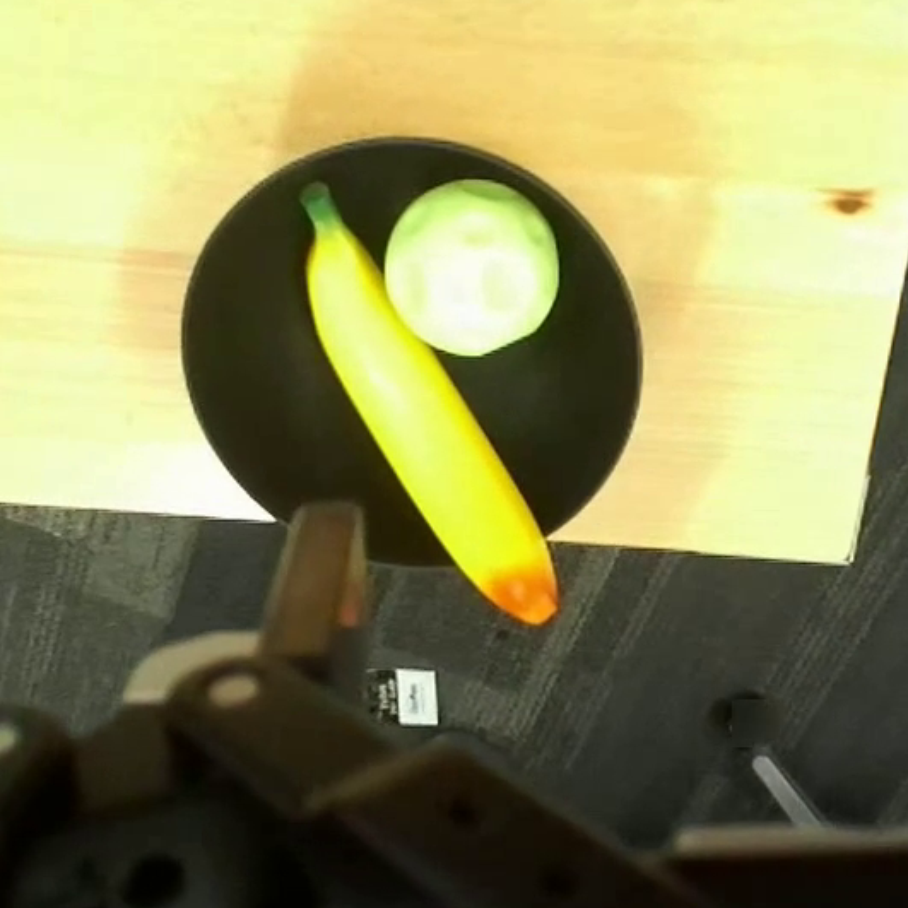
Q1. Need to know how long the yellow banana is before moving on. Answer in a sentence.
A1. The overall length of the yellow banana works out to 17.1 cm.

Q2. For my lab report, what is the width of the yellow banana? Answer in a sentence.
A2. The width of the yellow banana is 3.7 cm.

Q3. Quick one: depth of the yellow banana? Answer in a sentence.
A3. The yellow banana lies at roughly 48.8 cm from the camera.

